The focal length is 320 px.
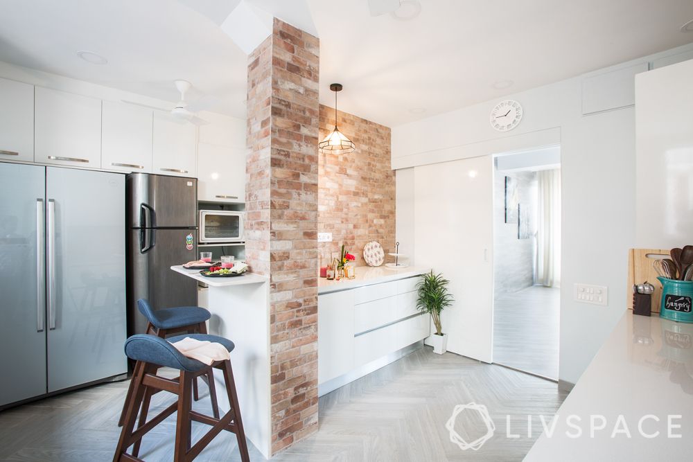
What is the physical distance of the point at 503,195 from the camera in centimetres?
602

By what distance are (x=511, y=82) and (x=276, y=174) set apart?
230cm

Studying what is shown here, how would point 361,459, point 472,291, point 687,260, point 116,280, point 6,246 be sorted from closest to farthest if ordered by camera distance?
1. point 687,260
2. point 361,459
3. point 6,246
4. point 116,280
5. point 472,291

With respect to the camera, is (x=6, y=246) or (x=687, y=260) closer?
(x=687, y=260)

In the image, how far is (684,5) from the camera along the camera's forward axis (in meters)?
1.84

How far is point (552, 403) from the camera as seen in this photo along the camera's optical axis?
2523 millimetres

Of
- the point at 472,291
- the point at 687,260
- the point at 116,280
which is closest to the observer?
the point at 687,260

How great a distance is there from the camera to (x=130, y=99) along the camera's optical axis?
3023 mm

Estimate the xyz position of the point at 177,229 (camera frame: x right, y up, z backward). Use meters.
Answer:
(-1.68, 0.01, -3.15)

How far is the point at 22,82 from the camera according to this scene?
2.53 m

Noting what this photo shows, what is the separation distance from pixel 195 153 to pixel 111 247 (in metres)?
1.23

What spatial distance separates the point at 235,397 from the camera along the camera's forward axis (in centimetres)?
175

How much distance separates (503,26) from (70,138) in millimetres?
3485

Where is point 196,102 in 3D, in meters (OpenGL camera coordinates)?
(-1.25, 1.07, -2.65)

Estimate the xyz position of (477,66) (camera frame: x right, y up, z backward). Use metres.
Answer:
(1.04, 1.32, -2.53)

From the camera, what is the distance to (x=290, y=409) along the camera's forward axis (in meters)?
2.02

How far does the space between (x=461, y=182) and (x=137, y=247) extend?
10.9 feet

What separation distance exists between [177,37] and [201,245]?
6.38 feet

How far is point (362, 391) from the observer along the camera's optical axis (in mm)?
2750

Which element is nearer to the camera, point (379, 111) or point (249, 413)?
point (249, 413)

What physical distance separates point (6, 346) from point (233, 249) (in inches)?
80.1

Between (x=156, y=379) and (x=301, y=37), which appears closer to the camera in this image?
(x=156, y=379)

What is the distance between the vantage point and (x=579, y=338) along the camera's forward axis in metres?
2.67
